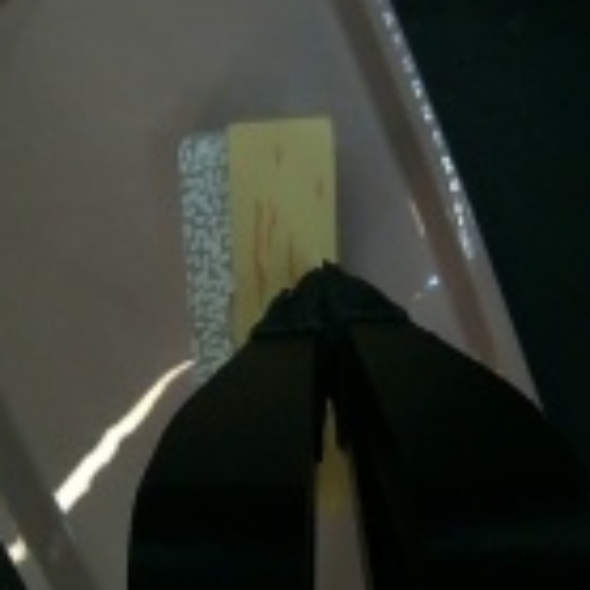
Distance of the egg block near x=290, y=222 from the lens? Use meters. Round it. Leave out the unit.
0.15

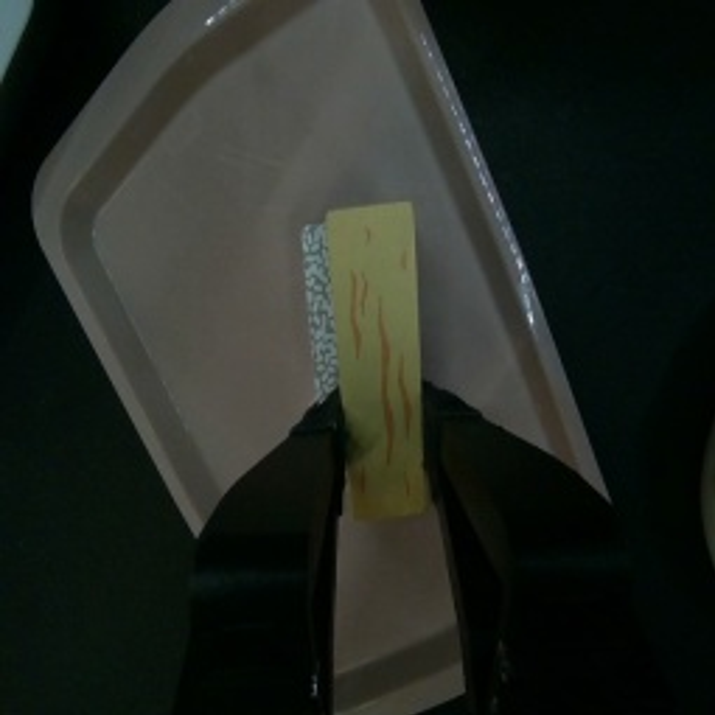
Distance of the egg block near x=374, y=340 from the lens? Use meters. Round it. Leave out the unit.
0.12

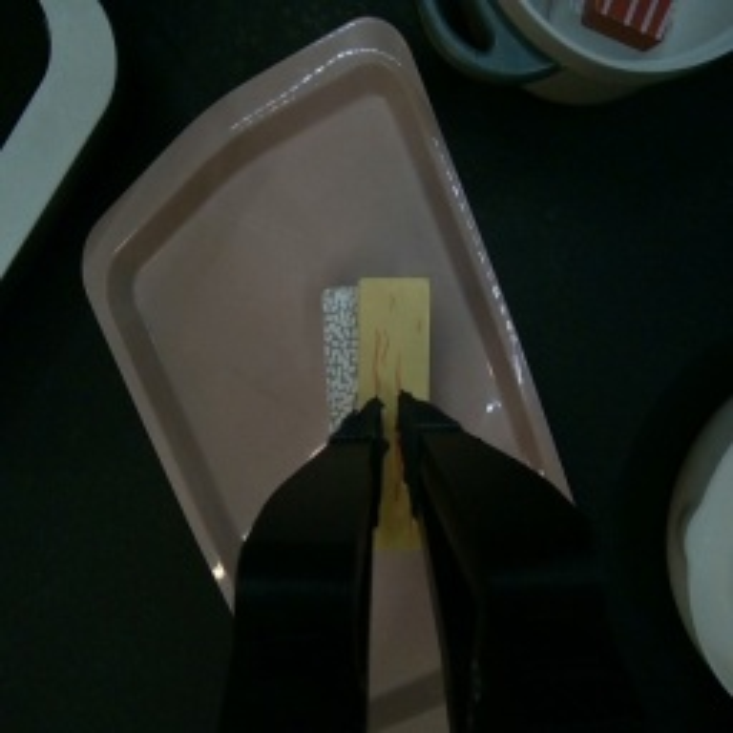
Distance of the white rice block near x=345, y=350 from the lens? Use meters. Round it. Leave out the unit.
0.17

